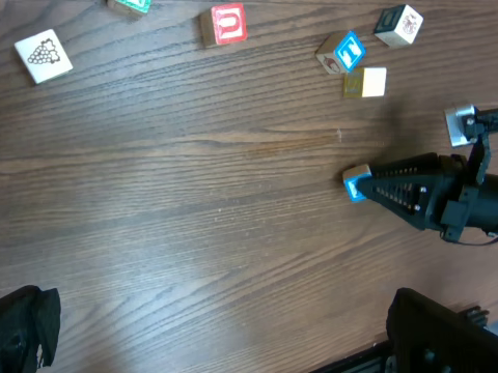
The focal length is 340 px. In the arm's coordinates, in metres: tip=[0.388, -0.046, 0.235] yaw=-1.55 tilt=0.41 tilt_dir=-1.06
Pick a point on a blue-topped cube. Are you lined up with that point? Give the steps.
Blue-topped cube: pixel (340, 52)
Spot straight below the gripper: (114, 158)
Gap right in the picture ~ 0.223 m
Gap up in the picture ~ 0.100 m
Picture right, in the arm's axes = (cos(yaw), sin(yaw)) = (cos(-1.55), sin(-1.55)) = (0.021, -1.000)
Picture up, in the arm's axes = (-sin(yaw), cos(yaw)) = (1.000, 0.021)
Move = gap right * picture right + gap up * picture up = 0.223 * (0.021, -1.000) + 0.100 * (1.000, 0.021) = (0.105, -0.221) m
Goal = tip + move = (0.388, -0.046) + (0.105, -0.221) = (0.493, -0.267) m
Length of the move = sqrt(0.105**2 + (-0.221)**2) = 0.245 m
Lined up (within 0.02 m)? 0.245 >= 0.02, so no
